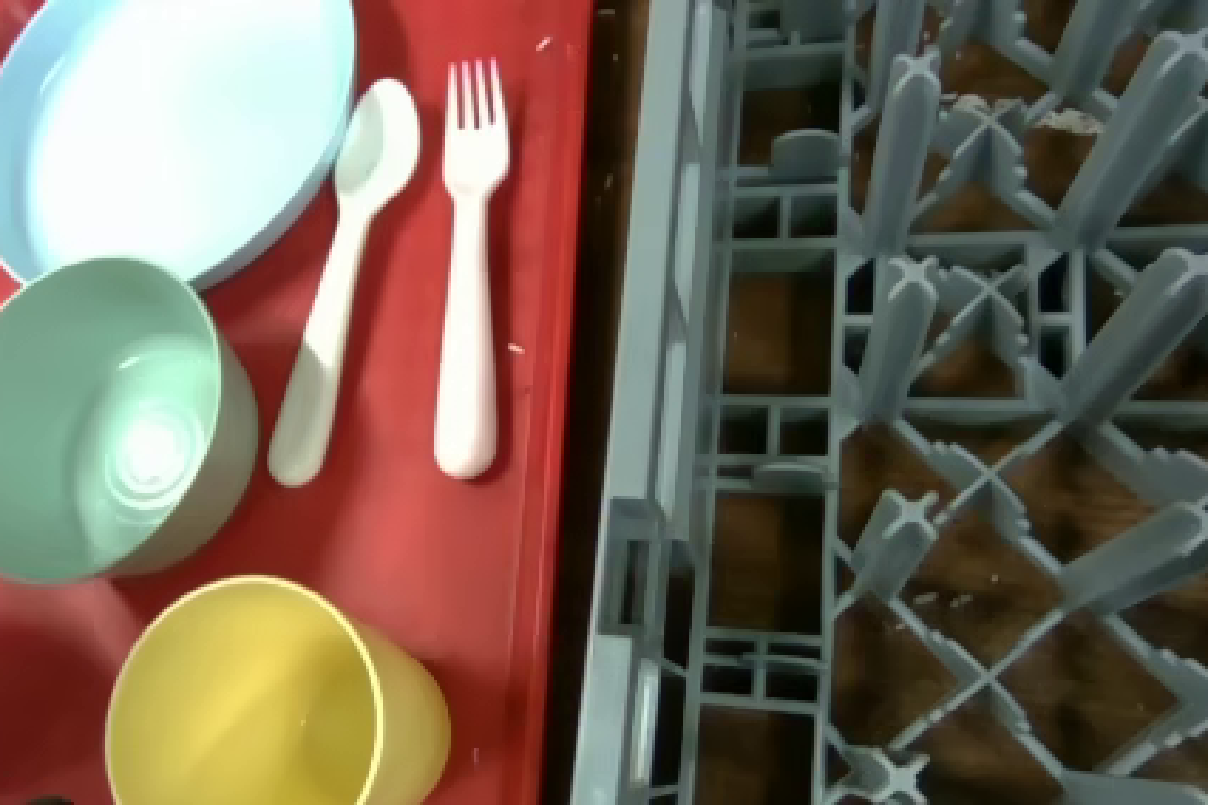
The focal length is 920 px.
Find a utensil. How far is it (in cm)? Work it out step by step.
Pixel: (378, 154)
Edge pixels: (278, 476), (400, 86)
Span in pixels = √((400 - 278)² + (476 - 86)²) = 409 px
Real span ≈ 15.5 cm
Depth = focal length · real span / span in pixels = 920 · 15.5 / 409 = 34.9 cm
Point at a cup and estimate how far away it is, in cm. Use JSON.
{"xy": [279, 724], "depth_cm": 29.3}
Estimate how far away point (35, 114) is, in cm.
41.5
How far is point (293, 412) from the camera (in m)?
0.331
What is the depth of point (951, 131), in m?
0.271
